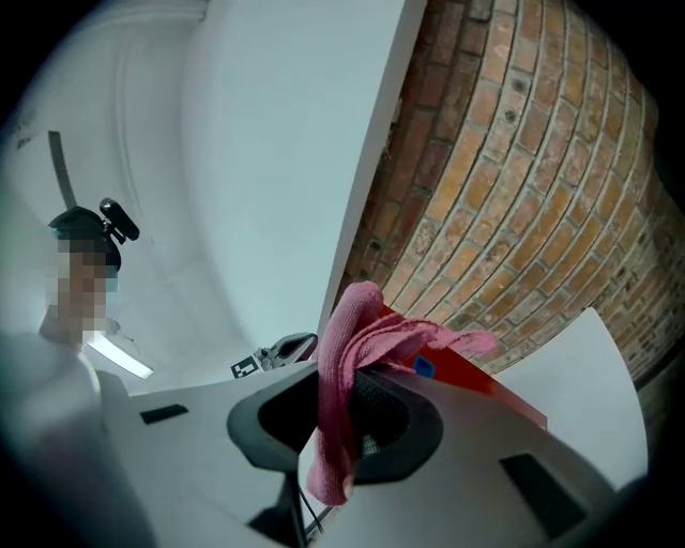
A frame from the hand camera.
farther target (the point at <370, 387>, the point at <488, 302>) = point at <488, 302>
more distant: the point at <316, 289> or the point at <232, 333> = point at <232, 333>
the point at <376, 208> range from camera (cm) = 43.3
the point at <437, 322> depth (cm) = 48.3
distance camera to the point at <246, 318> (cm) = 152.5
true distance the point at <316, 289> to the point at <376, 208> (cm) = 32.0
